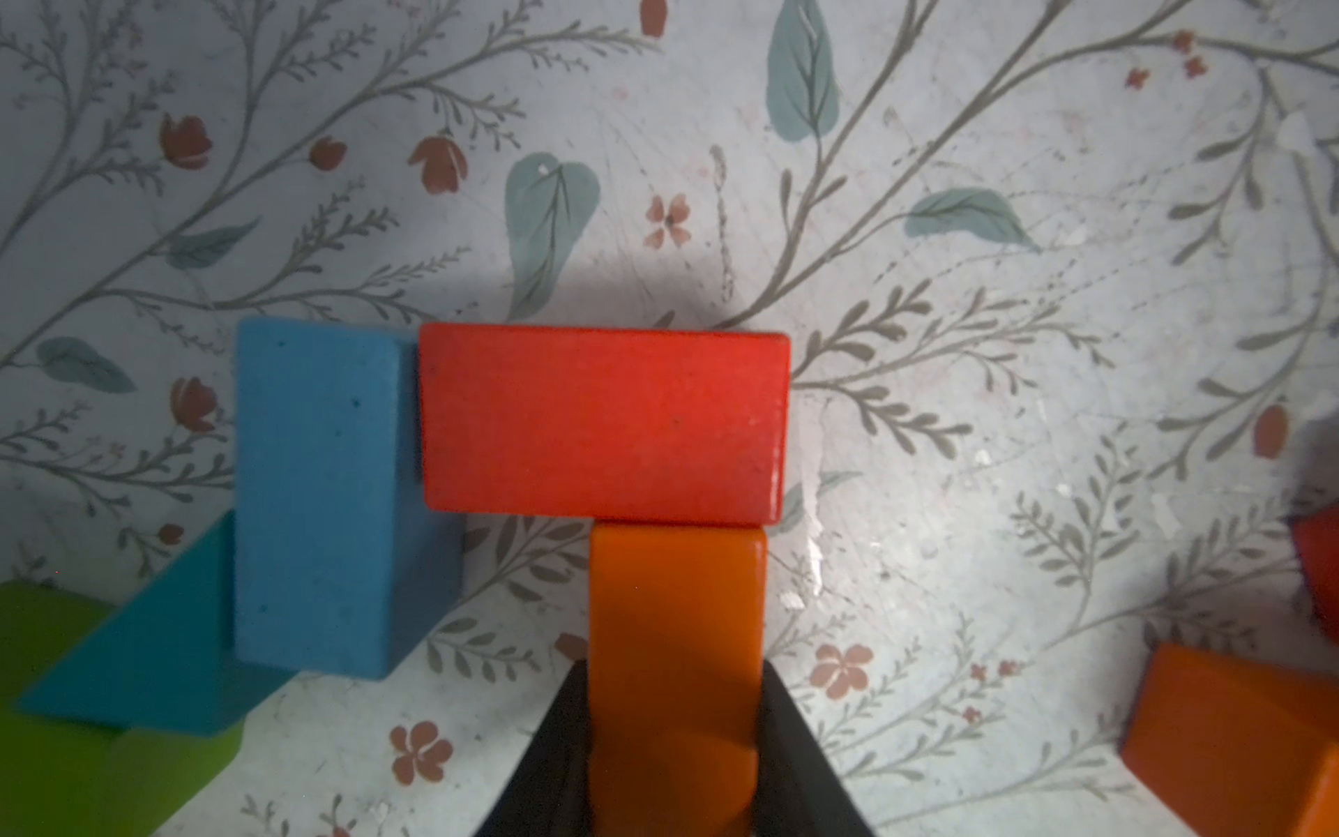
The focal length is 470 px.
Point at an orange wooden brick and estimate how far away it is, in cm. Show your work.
Pixel: (676, 579)
Edge pixels: (589, 679), (761, 685)
Size in the image = sqrt((761 - 589)**2 + (685 - 679)**2) = 172 px
Physical size ~ 2.9 cm
Depth = focal length * physical size / size in the image = 470 * 2.9 / 172 = 7.9 cm
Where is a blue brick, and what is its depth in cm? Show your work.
Pixel: (155, 672)
Edge pixels: (123, 608), (227, 727)
Size in the image = sqrt((227 - 123)**2 + (727 - 608)**2) = 158 px
Physical size ~ 2.7 cm
Depth = focal length * physical size / size in the image = 470 * 2.7 / 158 = 8.0 cm
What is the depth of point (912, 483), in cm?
10.1
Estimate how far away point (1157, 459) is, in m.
0.099
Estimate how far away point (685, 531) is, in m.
0.076
